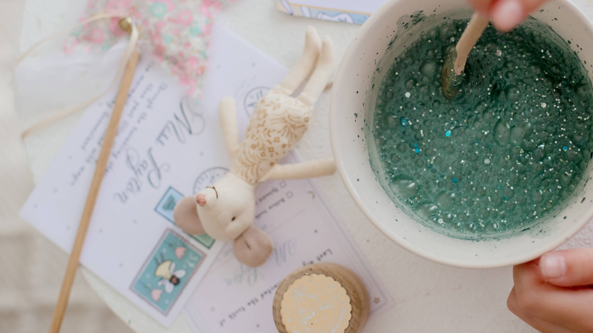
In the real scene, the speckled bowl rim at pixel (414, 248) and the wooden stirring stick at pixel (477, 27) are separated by eleven centimetres, point to point.
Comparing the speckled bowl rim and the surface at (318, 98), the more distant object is the surface at (318, 98).
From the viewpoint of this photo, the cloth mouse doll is thirty-five centimetres away.
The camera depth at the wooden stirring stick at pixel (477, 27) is twenty-five centimetres.
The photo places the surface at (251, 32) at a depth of thirty-eight centimetres.
